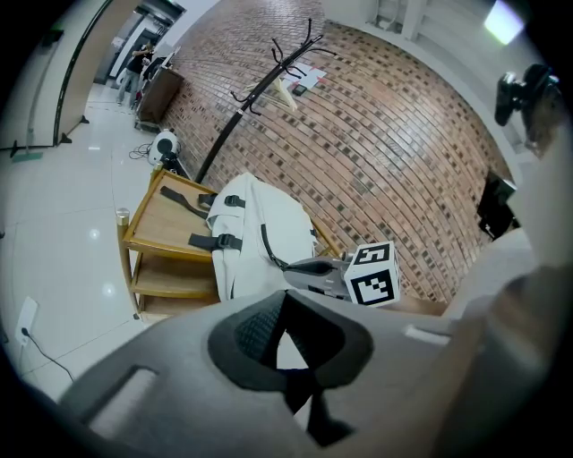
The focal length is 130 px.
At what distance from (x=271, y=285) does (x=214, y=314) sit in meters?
0.31

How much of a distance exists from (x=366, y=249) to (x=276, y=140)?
1011 millimetres

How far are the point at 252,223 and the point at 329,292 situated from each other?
0.24 meters

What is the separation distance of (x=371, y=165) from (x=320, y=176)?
0.34 meters

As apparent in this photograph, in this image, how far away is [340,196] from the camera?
84.0cm

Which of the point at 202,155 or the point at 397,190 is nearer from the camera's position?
the point at 397,190

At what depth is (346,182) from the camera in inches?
31.91

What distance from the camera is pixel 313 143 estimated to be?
32.78 inches

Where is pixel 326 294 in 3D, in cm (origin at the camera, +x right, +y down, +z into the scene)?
(6.6, 11.2, 20.3)

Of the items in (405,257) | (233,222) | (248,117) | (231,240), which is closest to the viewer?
(231,240)

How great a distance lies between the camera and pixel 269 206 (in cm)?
40.6

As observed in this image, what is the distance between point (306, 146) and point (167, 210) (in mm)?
891

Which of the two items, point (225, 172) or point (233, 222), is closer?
point (233, 222)

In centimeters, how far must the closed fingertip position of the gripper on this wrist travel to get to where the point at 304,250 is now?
35.0

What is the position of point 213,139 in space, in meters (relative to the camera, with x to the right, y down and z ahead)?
(-0.718, -0.858, 1.112)

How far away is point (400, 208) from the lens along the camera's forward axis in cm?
71.5

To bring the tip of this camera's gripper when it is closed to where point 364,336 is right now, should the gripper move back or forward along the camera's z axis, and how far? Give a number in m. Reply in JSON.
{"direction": "back", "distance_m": 0.068}

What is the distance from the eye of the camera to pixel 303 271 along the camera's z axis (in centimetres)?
24.2

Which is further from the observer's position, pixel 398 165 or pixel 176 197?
pixel 398 165

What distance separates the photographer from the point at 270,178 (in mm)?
983

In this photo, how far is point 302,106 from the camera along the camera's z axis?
31.51 inches

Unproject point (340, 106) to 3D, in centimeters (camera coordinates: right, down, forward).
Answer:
(37.8, -83.0, 71.7)

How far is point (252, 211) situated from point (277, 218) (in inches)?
3.20

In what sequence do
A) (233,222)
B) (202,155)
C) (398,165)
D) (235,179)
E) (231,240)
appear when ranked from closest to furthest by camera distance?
(231,240) → (233,222) → (235,179) → (398,165) → (202,155)

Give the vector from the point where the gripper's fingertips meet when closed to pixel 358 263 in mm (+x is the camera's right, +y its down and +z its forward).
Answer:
(92, -2, 60)

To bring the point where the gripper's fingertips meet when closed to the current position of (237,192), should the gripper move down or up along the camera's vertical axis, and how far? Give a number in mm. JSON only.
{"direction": "up", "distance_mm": 149}

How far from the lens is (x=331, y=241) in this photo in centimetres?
59.1
